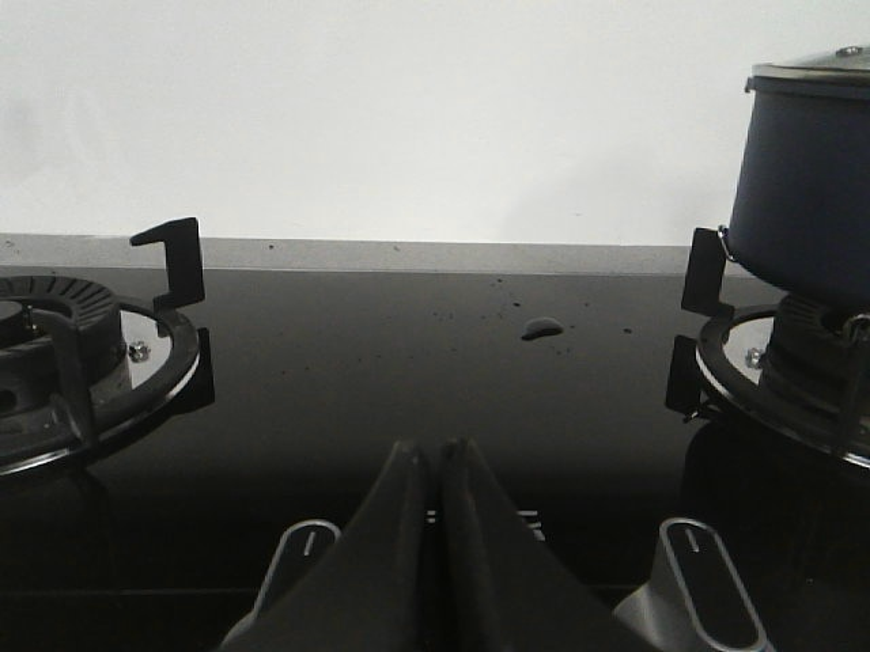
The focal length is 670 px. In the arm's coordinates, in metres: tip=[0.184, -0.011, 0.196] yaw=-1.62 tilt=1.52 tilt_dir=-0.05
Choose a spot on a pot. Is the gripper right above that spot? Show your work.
Pot: pixel (805, 184)
Where the gripper would land: below the image
Gap right in the image ≈ 0.152 m
Gap up in the image ≈ 0.177 m
Image right, in the arm's axes = (cos(yaw), sin(yaw)) = (cos(-1.62), sin(-1.62)) = (-0.049, -0.999)
Image up, in the arm's axes = (-sin(yaw), cos(yaw)) = (0.999, -0.049)
Move = gap right × image right + gap up × image up = 0.152 × (-0.049, -0.999) + 0.177 × (0.999, -0.049) = (0.169, -0.161) m
Target = tip + move = (0.184, -0.011) + (0.169, -0.161) = (0.353, -0.172) m
Length of the move = √(0.169² + (-0.161)²) = 0.233 m
Lined up (within 0.02 m)? 0.233 ≥ 0.02, so no
